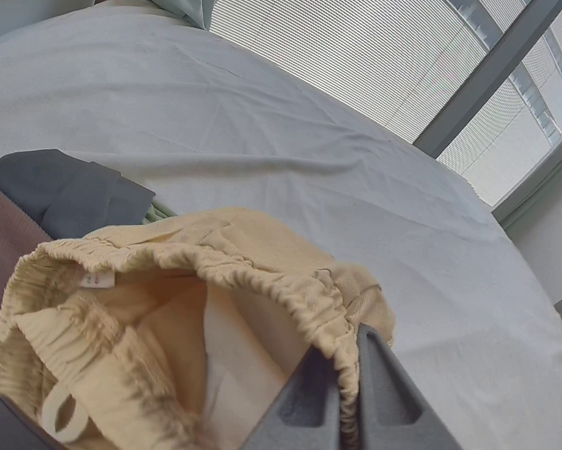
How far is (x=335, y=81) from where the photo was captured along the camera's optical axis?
1.012 meters

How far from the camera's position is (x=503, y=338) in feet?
1.223

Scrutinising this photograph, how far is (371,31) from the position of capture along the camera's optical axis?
32.97 inches

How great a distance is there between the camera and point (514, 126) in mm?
1047

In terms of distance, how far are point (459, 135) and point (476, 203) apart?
412 millimetres

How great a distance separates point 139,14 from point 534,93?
6.337 feet

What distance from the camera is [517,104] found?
945 millimetres

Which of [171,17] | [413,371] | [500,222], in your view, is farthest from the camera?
[500,222]

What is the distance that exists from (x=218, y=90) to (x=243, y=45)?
57.2 centimetres

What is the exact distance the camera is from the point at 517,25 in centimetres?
68.5

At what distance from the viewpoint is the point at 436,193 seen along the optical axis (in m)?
0.761

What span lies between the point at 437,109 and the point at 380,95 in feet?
1.259

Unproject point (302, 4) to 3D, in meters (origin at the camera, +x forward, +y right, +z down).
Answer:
(0.763, 0.038, -0.833)

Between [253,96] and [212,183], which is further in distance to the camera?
[253,96]

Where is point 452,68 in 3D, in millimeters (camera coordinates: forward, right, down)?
(941, 839, -796)

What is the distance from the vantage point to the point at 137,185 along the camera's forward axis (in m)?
0.234

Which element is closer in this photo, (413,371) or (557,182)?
(413,371)

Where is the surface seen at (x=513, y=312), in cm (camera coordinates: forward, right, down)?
(46.0, 57.0, 24.8)

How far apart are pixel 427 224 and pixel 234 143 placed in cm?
47.6

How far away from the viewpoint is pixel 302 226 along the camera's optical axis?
13.79 inches

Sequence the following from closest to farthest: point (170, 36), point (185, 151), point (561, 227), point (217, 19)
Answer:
point (185, 151), point (170, 36), point (217, 19), point (561, 227)

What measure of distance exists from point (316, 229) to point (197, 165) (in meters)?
0.181

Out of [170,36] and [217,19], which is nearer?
[170,36]
